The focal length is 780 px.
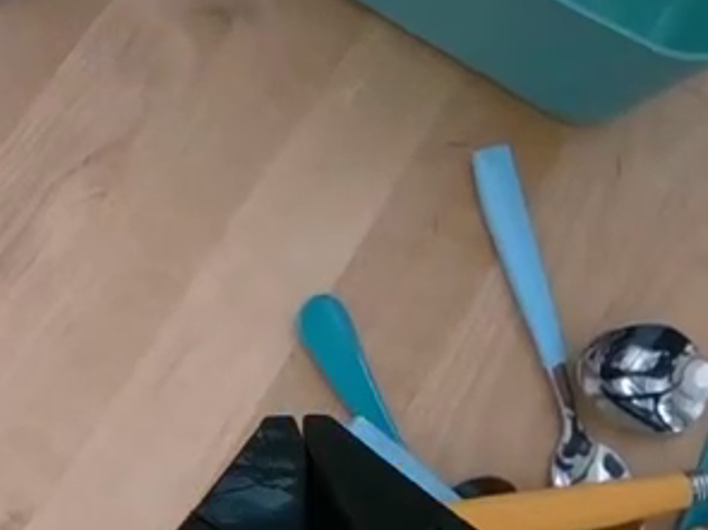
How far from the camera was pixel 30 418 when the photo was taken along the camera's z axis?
26.9cm

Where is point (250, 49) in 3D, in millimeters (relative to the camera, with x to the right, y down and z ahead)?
(-43, -88, 322)

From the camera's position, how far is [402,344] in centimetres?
30.2

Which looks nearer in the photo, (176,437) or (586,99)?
(176,437)

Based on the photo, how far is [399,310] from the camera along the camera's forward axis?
305 millimetres

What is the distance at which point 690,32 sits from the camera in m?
0.35

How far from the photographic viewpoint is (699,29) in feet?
1.12

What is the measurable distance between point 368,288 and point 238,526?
23.7cm

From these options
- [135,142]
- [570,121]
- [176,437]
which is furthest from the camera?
[570,121]

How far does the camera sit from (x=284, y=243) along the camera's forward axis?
0.30 metres

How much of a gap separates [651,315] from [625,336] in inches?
1.15

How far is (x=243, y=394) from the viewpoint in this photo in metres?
0.29

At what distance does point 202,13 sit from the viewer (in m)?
0.32

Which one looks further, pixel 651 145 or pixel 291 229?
pixel 651 145

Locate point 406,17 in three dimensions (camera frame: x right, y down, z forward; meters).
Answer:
(0.019, -0.098, 0.327)

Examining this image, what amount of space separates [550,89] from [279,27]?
0.11 m

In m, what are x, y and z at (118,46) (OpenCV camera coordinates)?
(-0.096, -0.089, 0.312)

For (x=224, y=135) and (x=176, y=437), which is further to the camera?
(x=224, y=135)

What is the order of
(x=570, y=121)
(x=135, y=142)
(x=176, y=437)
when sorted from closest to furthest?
(x=176, y=437) → (x=135, y=142) → (x=570, y=121)

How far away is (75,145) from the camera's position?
29.9cm

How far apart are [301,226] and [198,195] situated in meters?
0.04

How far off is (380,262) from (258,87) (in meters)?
0.09

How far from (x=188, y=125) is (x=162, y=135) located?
0.01m
